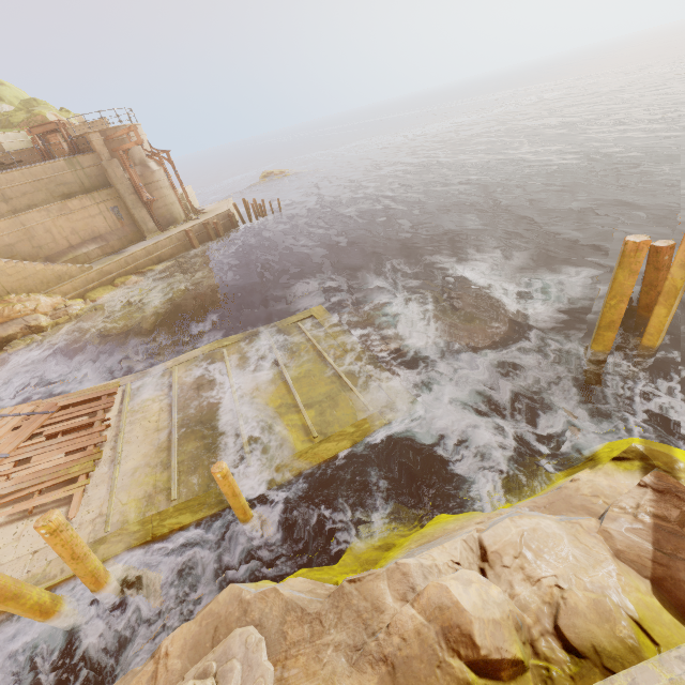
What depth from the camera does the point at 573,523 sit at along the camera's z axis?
14.6ft

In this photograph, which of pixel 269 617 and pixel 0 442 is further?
pixel 0 442

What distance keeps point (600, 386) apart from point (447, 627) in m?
7.60

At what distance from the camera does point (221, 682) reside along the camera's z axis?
3660 millimetres

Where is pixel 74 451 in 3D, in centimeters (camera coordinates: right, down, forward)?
(-714, 289, 912)

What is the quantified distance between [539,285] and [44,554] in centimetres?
1596

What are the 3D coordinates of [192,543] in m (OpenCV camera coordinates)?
(-3.11, 4.16, 7.09)

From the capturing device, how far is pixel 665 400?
25.7 feet

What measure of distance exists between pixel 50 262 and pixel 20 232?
6.63ft

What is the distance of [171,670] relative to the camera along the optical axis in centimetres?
399

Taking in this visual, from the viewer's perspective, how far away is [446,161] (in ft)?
121

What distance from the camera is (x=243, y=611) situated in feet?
14.1

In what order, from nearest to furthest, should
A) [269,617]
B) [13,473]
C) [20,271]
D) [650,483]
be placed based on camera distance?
[269,617], [650,483], [13,473], [20,271]

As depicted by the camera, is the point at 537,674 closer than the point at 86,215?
Yes

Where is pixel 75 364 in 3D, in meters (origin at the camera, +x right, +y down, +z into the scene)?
(-12.05, 0.99, 15.45)

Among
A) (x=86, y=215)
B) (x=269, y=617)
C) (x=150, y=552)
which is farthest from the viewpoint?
(x=86, y=215)

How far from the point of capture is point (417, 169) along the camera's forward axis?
36.7 m

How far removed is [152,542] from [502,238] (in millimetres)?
18239

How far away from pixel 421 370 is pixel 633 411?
4.93 metres

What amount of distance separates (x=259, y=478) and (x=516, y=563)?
5120mm

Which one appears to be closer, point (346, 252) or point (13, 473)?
point (13, 473)

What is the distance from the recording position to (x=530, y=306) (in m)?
11.5

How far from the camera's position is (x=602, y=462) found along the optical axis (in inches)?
224
